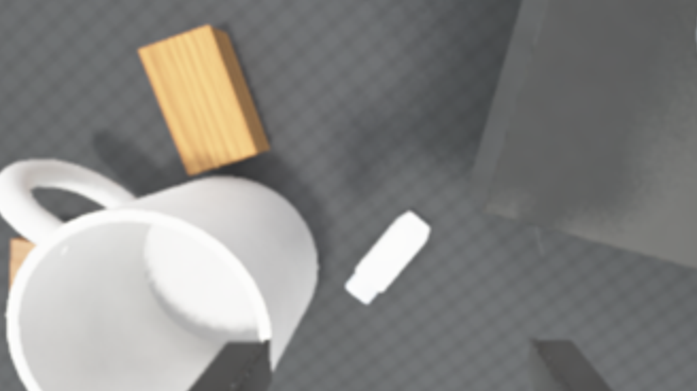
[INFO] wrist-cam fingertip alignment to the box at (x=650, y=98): 3.4 in to the right and 2.5 in up
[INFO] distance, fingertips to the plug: 4.6 in
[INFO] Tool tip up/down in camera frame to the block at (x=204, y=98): Up
